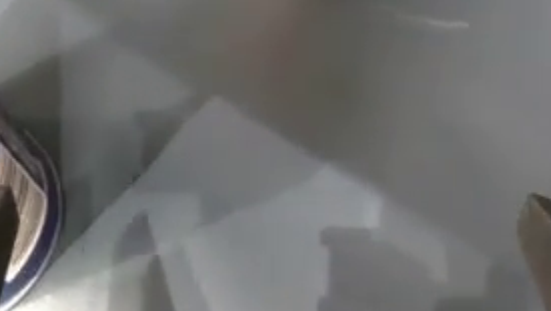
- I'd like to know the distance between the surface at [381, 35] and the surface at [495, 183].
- Around 5.6 centimeters
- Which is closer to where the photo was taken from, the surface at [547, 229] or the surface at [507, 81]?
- The surface at [547, 229]
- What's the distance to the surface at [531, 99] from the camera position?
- Around 19.6 centimeters
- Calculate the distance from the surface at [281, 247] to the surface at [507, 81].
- Around 8.4 centimeters
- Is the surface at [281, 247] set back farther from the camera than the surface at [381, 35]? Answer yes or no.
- No
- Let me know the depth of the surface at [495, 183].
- Around 18.3 centimeters
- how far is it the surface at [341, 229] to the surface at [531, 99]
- Around 6.9 centimeters
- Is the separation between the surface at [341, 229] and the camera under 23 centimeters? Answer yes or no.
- Yes
